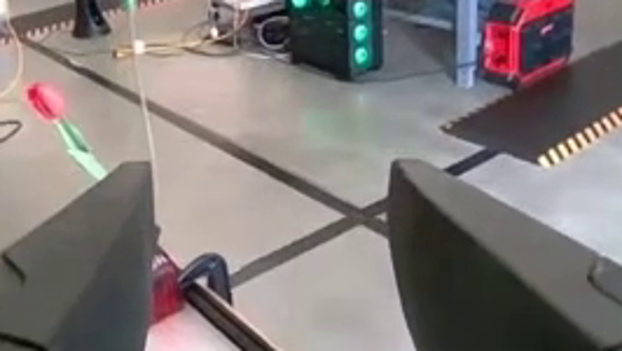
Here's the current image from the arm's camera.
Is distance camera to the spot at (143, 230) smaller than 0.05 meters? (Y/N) N.
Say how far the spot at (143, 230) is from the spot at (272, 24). 4.24 meters.
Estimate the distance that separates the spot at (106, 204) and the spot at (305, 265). 2.39 meters.
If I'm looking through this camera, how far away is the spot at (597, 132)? 3.21 meters.
